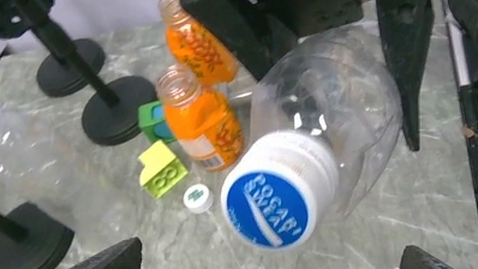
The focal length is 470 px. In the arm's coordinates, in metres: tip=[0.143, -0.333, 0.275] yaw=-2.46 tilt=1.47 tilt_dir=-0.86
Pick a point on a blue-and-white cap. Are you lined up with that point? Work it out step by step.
Blue-and-white cap: at (279, 205)
Going straight down, the gripper lands at: (270, 255)
Gap right in the picture ~ 0.011 m
Gap up in the picture ~ 0.003 m
Picture right, in the arm's axes = (cos(yaw), sin(yaw)) = (cos(-2.46), sin(-2.46)) = (-0.777, -0.630)
Picture up, in the arm's axes = (-sin(yaw), cos(yaw)) = (0.630, -0.777)
Move = gap right * picture right + gap up * picture up = 0.011 * (-0.777, -0.630) + 0.003 * (0.630, -0.777) = (-0.007, -0.009) m
New position = tip + move = (0.143, -0.333) + (-0.007, -0.009) = (0.136, -0.342) m
Length of the move = sqrt((-0.007)**2 + (-0.009)**2) = 0.011 m
Lined up (within 0.02 m)? 0.011 < 0.02, so yes
